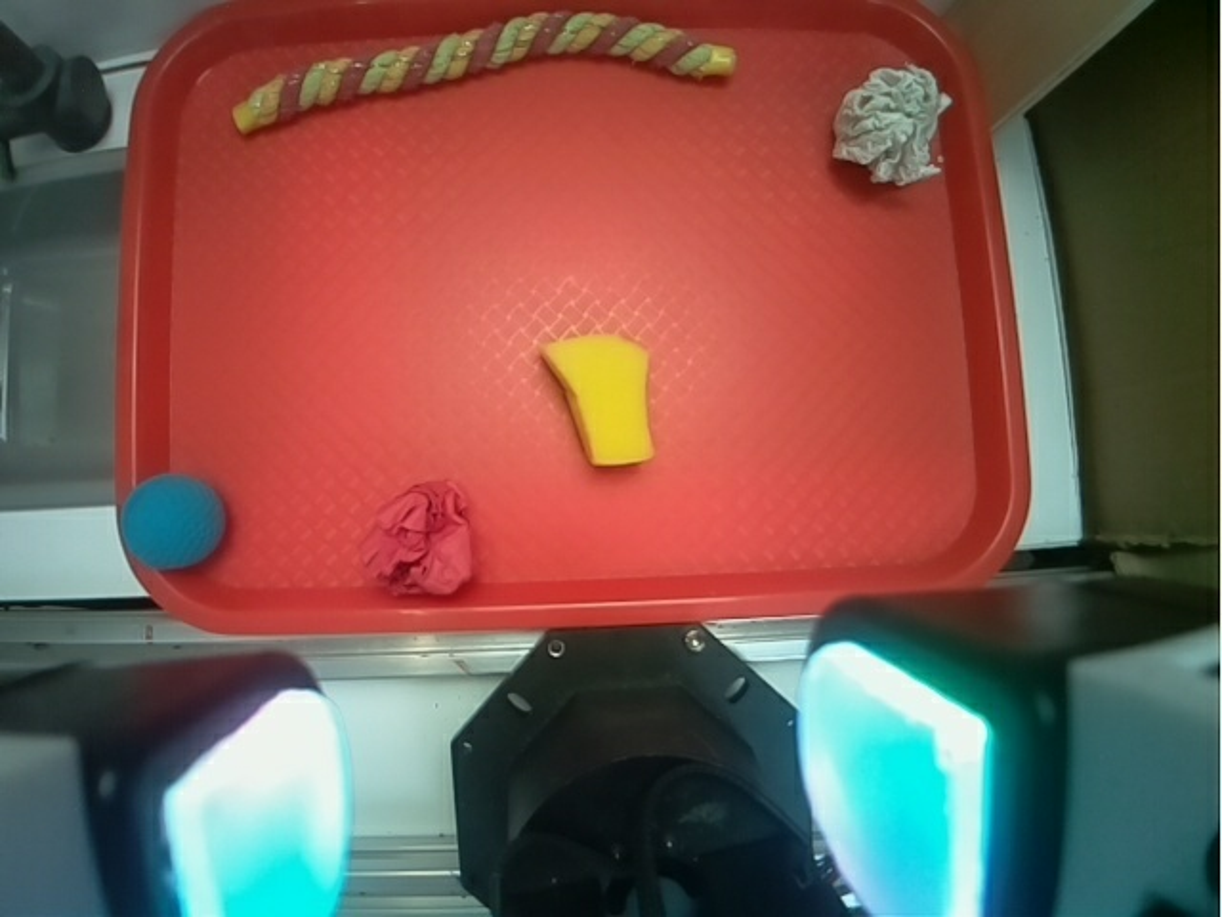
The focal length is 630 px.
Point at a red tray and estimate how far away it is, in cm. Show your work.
Pixel: (350, 277)
Edge pixels: (123, 316), (1012, 316)
Size in pixels = 1012 - 123 = 889 px
Actual size ~ 41.1 cm
Depth = focal length * actual size / size in pixels = 630 * 41.1 / 889 = 29.1 cm
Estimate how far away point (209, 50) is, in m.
0.292
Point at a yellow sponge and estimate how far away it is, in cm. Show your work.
Pixel: (600, 371)
Edge pixels: (594, 337), (602, 465)
Size in pixels = sqrt((602 - 594)**2 + (465 - 337)**2) = 128 px
Actual size ~ 5.6 cm
Depth = focal length * actual size / size in pixels = 630 * 5.6 / 128 = 27.6 cm
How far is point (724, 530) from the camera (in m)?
0.289
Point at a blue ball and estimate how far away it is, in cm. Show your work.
Pixel: (172, 524)
Edge pixels: (121, 522), (224, 522)
Size in pixels = 224 - 121 = 103 px
Actual size ~ 4.0 cm
Depth = focal length * actual size / size in pixels = 630 * 4.0 / 103 = 24.5 cm
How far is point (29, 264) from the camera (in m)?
0.293
